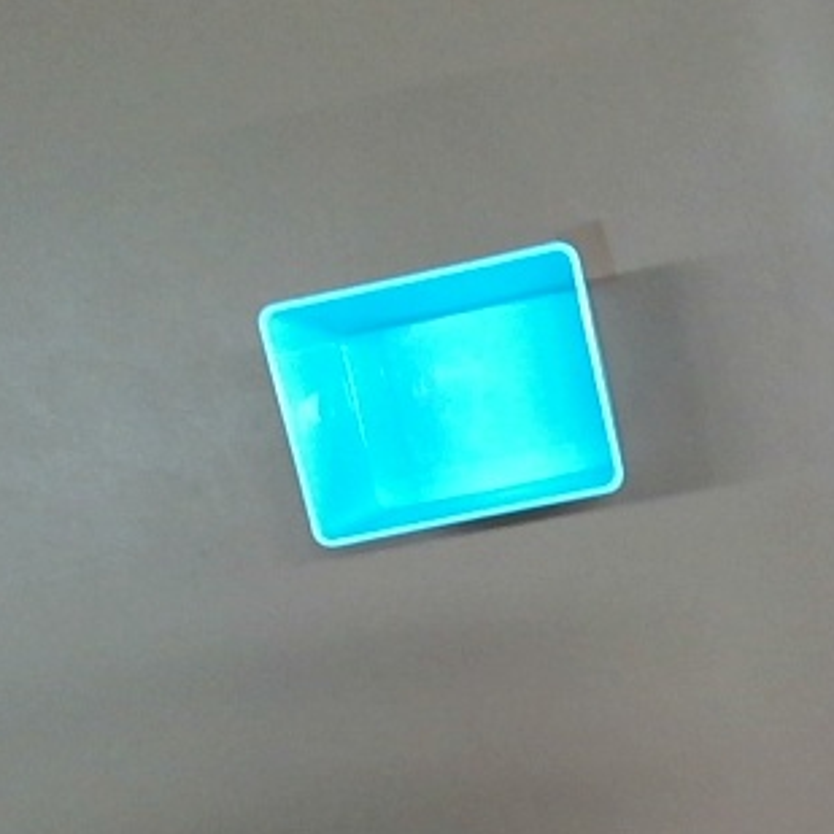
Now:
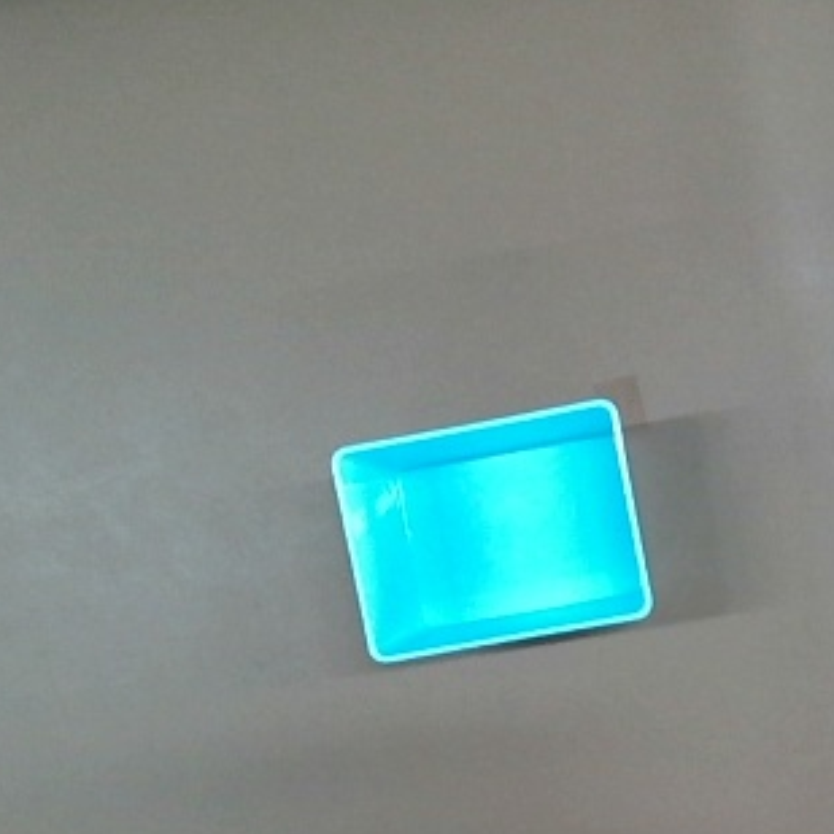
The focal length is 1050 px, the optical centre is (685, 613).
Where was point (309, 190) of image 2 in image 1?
[222, 8]
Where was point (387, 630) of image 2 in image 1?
[333, 512]
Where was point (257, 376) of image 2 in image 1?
[179, 230]
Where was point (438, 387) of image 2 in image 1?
[381, 238]
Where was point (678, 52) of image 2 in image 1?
out of view
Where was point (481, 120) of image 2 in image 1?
out of view
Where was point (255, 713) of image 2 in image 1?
[200, 607]
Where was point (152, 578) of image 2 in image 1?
[78, 462]
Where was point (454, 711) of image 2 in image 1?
[415, 600]
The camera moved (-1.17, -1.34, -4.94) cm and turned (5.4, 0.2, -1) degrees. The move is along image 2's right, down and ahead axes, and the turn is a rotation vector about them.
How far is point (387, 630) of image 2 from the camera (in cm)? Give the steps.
Same point in image 1: (333, 512)
Lens distortion: small
With the camera's turn undone = (333, 512) rotated by (-5.4, -0.2, 1) degrees = (332, 605)
Shift in x = 332 - 387 = -55 px
Pixels from centre = 332 - 685 = -353 px
Depth = (focal length * move right - pixels from centre * move ahead) / shift = (1050 * (-1.17) - (-353) * (-4.94)) / (-55) = (-1228.5 - 1743.82) / (-55) = -2972.32 / (-55) = 54.0 cm
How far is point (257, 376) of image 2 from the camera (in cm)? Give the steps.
Same point in image 1: (179, 230)
Lens distortion: small
With the camera's turn undone = (179, 230) rotated by (-5.4, -0.2, 1) degrees = (195, 330)
Shift in x = 195 - 257 = -62 px
Pixels from centre = 195 - 685 = -490 px
Depth = (focal length * move right - pixels from centre * move ahead) / shift = (1050 * (-1.17) - (-490) * (-4.94)) / (-62) = (-1228.5 - 2420.6) / (-62) = -3649.1 / (-62) = 58.9 cm
